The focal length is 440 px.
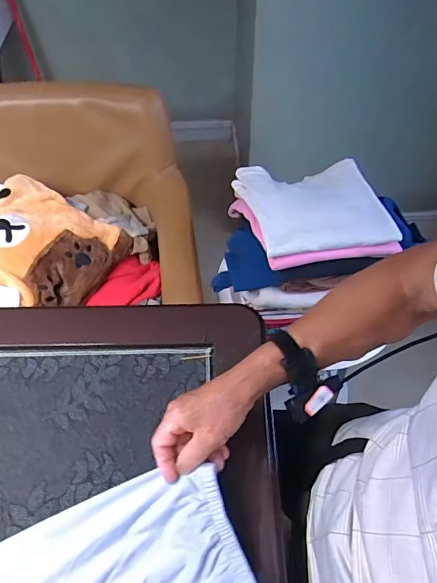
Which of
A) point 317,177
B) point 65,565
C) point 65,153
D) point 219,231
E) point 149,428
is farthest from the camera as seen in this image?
point 219,231

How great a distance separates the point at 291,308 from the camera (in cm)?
85.3

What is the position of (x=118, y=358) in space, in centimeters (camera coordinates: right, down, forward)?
(-15.4, 10.3, 66.8)

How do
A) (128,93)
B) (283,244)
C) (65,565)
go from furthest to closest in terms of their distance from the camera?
(128,93) > (283,244) > (65,565)

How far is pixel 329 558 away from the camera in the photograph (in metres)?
0.458

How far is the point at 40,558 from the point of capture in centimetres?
49.5

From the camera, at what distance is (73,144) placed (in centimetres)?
113.2

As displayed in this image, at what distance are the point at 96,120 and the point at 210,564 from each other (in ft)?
3.176

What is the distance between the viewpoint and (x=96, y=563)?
0.494 m

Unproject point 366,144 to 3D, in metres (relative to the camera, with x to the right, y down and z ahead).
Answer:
(0.509, -0.503, 1.494)

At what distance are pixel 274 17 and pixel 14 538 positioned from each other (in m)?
1.086

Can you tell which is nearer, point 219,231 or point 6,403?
point 6,403

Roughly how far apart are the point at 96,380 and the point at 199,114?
70.56 inches

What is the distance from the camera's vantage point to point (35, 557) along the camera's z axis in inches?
19.53

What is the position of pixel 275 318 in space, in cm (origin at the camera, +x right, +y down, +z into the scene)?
(11.4, 5.4, 86.3)

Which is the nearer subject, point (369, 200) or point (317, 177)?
point (369, 200)

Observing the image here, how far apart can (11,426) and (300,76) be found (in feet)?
3.612

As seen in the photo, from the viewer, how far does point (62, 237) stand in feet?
3.177

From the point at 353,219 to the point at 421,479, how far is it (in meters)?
0.484

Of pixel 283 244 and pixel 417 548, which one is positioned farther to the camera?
pixel 283 244

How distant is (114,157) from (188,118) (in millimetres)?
1070

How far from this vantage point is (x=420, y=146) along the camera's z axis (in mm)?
1537

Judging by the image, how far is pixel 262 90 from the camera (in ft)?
4.275
